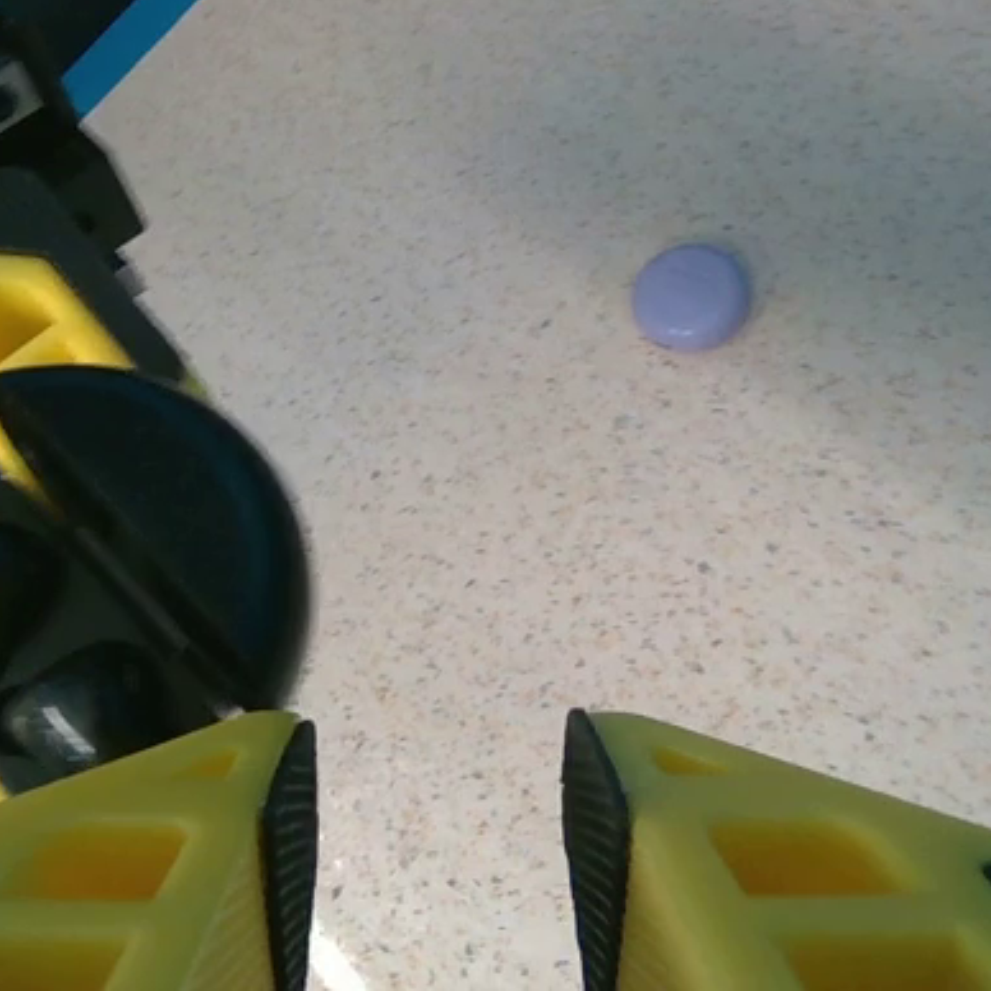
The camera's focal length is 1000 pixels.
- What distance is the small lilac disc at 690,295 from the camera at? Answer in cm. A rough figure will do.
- Approx. 42 cm.
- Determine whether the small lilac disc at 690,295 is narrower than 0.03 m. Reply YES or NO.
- NO.
